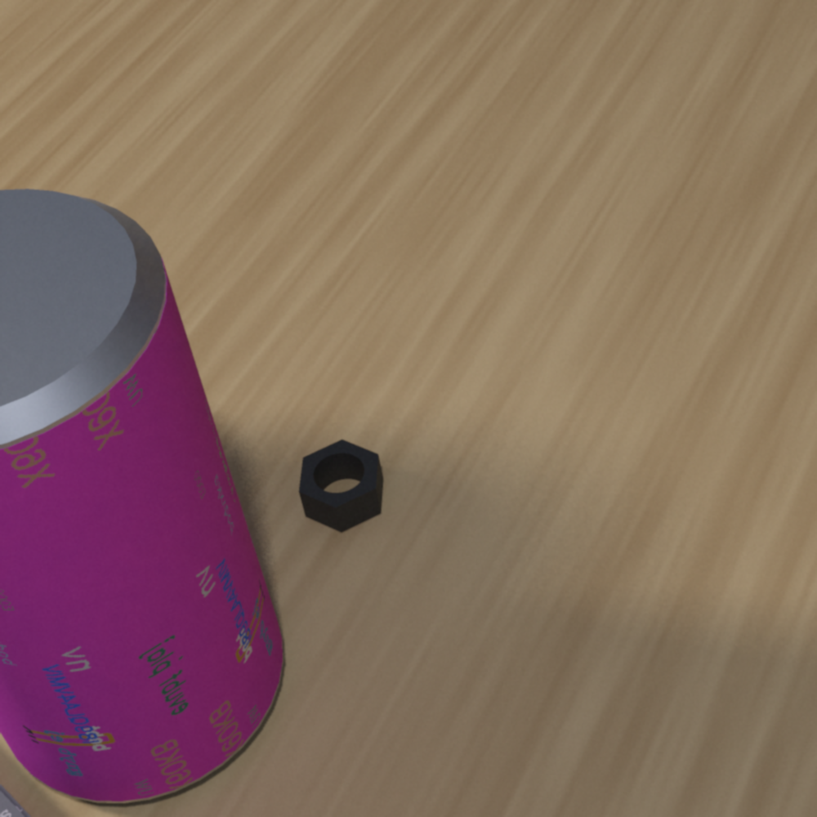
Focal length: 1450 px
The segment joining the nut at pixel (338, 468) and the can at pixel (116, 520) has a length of 121 millimetres.
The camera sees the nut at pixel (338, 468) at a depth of 368 millimetres.
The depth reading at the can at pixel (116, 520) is 252 millimetres.
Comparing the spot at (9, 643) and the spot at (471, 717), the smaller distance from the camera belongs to the spot at (9, 643).
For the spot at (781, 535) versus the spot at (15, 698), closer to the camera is the spot at (15, 698).
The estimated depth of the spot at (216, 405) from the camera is 395 millimetres.
